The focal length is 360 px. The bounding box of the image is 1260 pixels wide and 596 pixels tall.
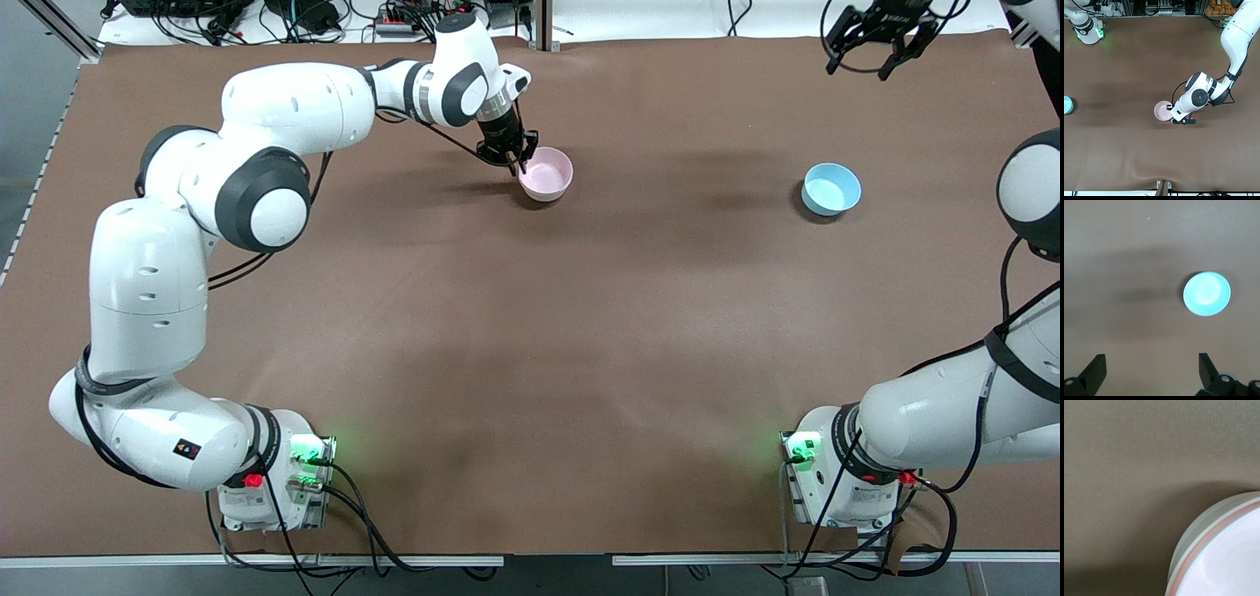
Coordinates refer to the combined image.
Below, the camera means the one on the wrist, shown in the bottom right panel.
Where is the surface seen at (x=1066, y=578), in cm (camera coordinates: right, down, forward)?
(-5.0, 4.3, 19.0)

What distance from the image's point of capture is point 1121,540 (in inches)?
7.48

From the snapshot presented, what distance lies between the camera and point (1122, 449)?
17.9 centimetres

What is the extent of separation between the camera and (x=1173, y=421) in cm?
17.9

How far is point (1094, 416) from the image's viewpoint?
0.570 ft

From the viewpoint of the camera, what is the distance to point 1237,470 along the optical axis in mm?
189

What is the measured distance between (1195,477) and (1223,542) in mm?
37

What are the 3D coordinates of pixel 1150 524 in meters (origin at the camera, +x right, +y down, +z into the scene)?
(-0.005, 0.014, 0.190)

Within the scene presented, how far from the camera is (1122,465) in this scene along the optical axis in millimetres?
181

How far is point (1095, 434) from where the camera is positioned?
0.577ft

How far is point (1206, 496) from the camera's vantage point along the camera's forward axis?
0.622 ft

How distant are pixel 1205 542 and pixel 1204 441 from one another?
0.187ft

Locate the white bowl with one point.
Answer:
(1211, 515)

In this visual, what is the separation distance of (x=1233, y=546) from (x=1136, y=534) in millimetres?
52

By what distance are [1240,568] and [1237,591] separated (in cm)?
1.3
